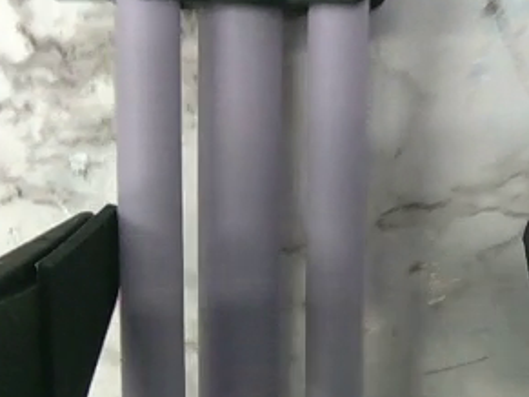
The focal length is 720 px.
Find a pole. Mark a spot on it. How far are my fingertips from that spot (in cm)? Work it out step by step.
Where the fingertips would meet: at (328, 232), depth ~ 14.9 cm
Pole: at (337, 28), depth ~ 14.4 cm
Forward = object depth - fingertip depth = 14.4 - 14.9 = -0.5 cm
Right of the fingertips ~ 0.2 cm
Down from the fingertips ~ -4.2 cm
Straight-line distance = sqrt(forward**2 + right**2 + down**2) = sqrt((-0.5)**2 + 0.2**2 + (-4.2)**2) = 4.2 cm
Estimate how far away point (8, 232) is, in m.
0.23
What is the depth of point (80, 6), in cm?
21.6
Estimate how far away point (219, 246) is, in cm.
14.6
